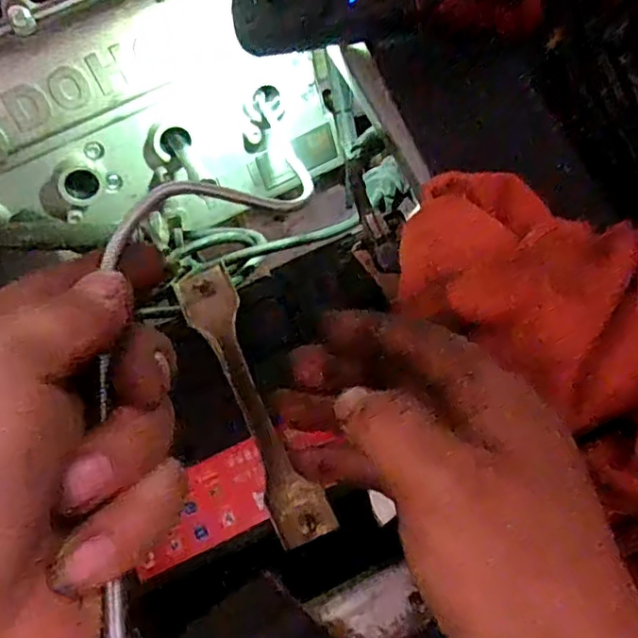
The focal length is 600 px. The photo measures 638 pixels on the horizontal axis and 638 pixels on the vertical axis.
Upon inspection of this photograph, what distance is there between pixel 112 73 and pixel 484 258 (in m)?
0.294

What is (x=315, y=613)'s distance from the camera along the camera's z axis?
258 millimetres

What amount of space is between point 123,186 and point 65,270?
0.286 m

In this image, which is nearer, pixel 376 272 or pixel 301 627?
pixel 301 627

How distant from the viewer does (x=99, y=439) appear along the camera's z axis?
158 mm

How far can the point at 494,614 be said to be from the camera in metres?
0.156

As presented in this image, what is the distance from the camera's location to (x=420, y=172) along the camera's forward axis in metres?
0.299

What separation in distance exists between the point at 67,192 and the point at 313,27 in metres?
0.232

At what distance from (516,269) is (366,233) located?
92 millimetres

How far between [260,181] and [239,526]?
0.304 m

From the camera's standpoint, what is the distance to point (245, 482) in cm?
29.8

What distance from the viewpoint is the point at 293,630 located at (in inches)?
10.03

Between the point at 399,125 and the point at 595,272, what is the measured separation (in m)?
0.129

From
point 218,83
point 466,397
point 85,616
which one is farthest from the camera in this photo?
point 218,83

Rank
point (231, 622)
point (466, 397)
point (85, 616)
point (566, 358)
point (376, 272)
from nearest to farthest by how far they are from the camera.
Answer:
1. point (85, 616)
2. point (466, 397)
3. point (566, 358)
4. point (231, 622)
5. point (376, 272)

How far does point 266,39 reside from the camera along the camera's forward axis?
30.7cm

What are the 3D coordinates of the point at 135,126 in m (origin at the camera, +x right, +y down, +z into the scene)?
(-0.137, -0.143, 0.448)

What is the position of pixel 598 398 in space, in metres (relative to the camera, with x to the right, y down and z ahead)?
(0.102, 0.029, 0.218)

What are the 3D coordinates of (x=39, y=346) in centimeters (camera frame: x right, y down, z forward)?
(-6.8, 0.7, 14.5)

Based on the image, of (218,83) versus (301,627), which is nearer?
(301,627)

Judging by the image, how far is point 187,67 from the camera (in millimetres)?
416

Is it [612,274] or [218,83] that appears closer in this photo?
[612,274]

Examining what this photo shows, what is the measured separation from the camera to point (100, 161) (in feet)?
1.466
